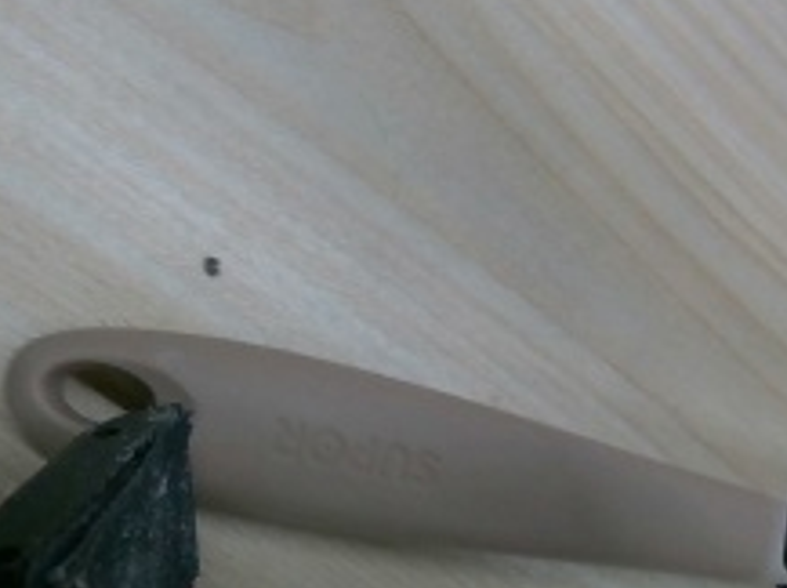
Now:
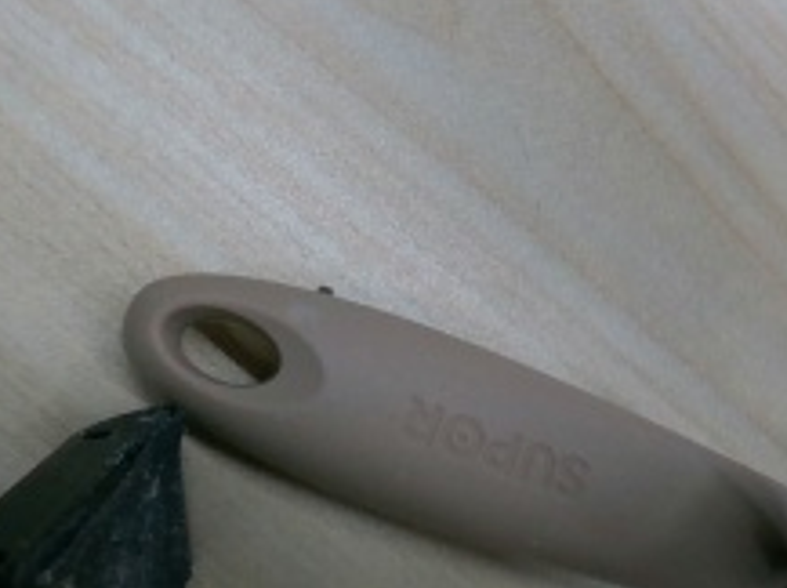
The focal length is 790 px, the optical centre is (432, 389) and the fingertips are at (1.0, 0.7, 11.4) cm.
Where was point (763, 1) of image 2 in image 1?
out of view
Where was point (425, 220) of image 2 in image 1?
[297, 193]
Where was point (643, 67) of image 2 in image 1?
[480, 49]
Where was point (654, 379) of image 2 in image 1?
[509, 321]
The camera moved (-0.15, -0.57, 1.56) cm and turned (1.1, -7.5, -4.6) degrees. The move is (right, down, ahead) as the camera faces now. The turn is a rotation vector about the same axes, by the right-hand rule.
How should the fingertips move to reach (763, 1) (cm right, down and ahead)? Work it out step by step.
Match in image 1: out of view, so can't triangulate
Depth by eye ≈ 12.4 cm
Right of the camera = (x − centre x) × depth ÷ focal length = (763 − 432) × 12.4 ÷ 790 = 5.2 cm
Down from the camera = (y − centre y) × depth ÷ focal length = (1 − 389) × 12.4 ÷ 790 = -6.1 cm
From the fingertips = (right, down, depth) − fingertips = (5.2, -6.1, 12.4) − (1.0, 0.7, 11.4) = (4.2, -6.8, 1.0) cm
Would closing now pinch that exact spot? no
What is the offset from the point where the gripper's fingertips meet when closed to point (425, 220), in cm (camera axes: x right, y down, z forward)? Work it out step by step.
Match in image 1: (297, 193)
Lens distortion: small
Without the rotation = (297, 193) rotated by (-1.1, 7.5, 4.6) degrees = (417, 205)
Parallax in y = 205 − 220 = -15 px
Pixels from centre = 205 − 389 = -184 px
Depth = (focal length × move down − pixels from centre × move ahead) ÷ parallax = (790 × (-0.57) − (-184) × 1.56) ÷ (-15) = (-450.3 − (-287.04)) ÷ (-15) = -163.26 ÷ (-15) = 10.9 cm
Right of the camera = (x − centre x) × depth ÷ focal length = (425 − 432) × 10.9 ÷ 790 = -0.1 cm
Down from the camera = (y − centre y) × depth ÷ focal length = (220 − 389) × 10.9 ÷ 790 = -2.3 cm
From the fingertips = (right, down, depth) − fingertips = (-0.1, -2.3, 10.9) − (1.0, 0.7, 11.4) = (-1.1, -3.0, -0.5) cm
Would closing now pinch that exact spot? no
